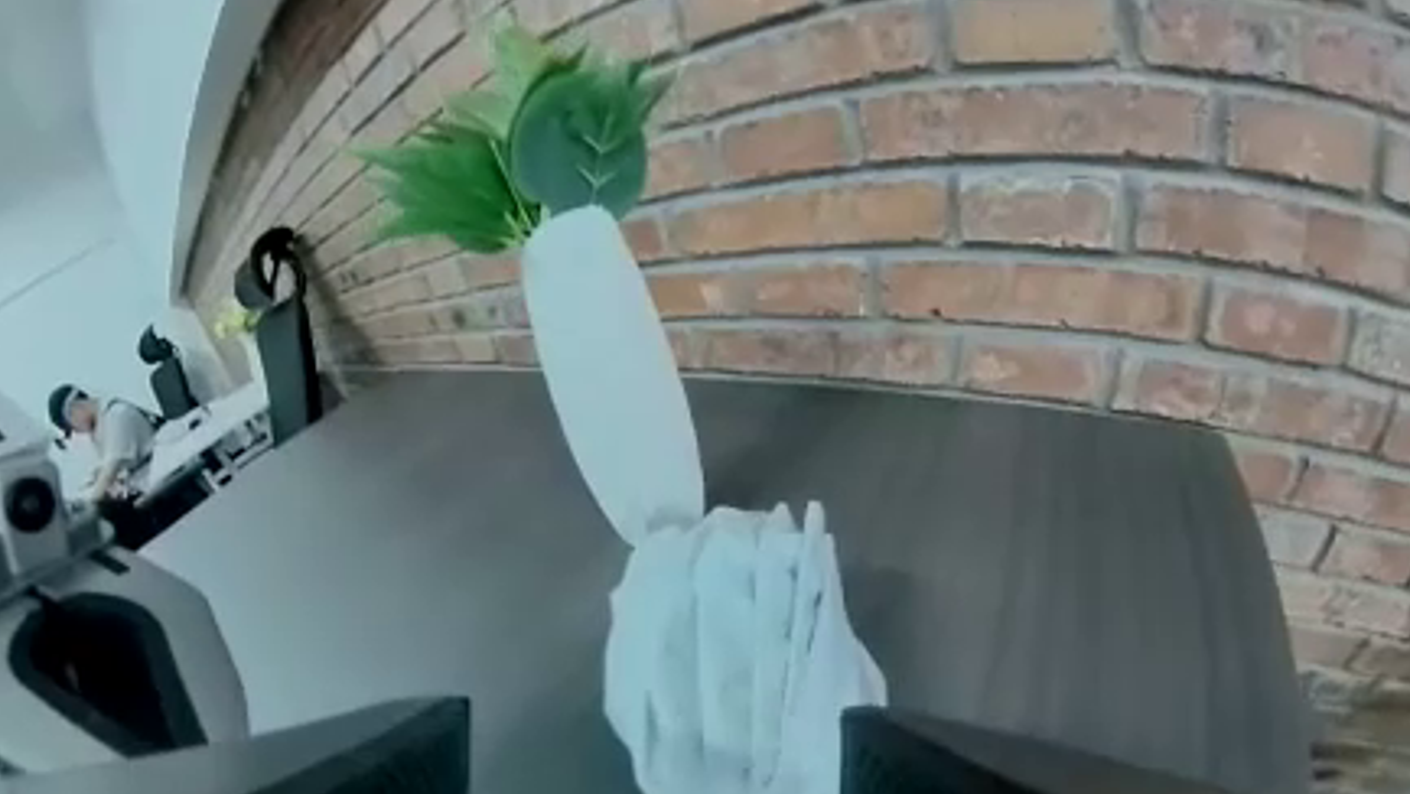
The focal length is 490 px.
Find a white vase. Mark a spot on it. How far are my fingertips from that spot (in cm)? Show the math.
Where the fingertips would meet: pixel (621, 703), depth ≈ 10.7 cm
White vase: pixel (604, 356), depth ≈ 25.1 cm
Ahead = object depth − fingertip depth = 25.1 − 10.7 = 14.4 cm
Right of the fingertips ≈ -1.8 cm
Down from the fingertips ≈ -11.3 cm
Straight-line distance = √(ahead² + right² + down²) = √(14.4² + (-1.8)² + (-11.3)²) = 18.4 cm
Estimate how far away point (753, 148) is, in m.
0.344
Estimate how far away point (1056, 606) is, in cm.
20.2
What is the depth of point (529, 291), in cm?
24.1
